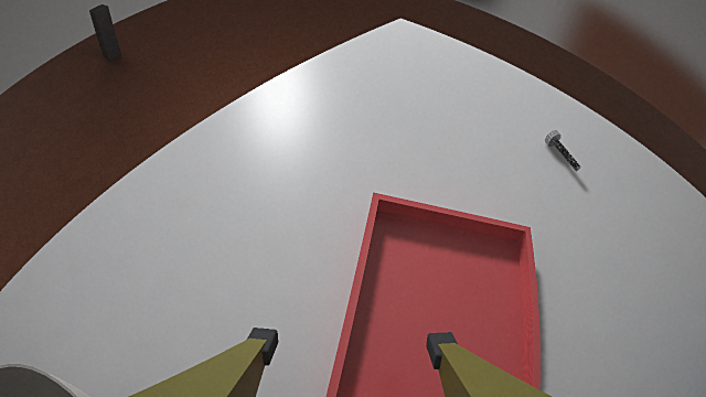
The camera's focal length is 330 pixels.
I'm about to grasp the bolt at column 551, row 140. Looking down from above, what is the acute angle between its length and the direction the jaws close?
71 deg
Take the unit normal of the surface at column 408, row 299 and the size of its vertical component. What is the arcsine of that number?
90 deg
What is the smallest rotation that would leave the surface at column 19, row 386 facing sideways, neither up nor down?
14 deg
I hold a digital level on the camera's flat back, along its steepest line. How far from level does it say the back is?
39 deg
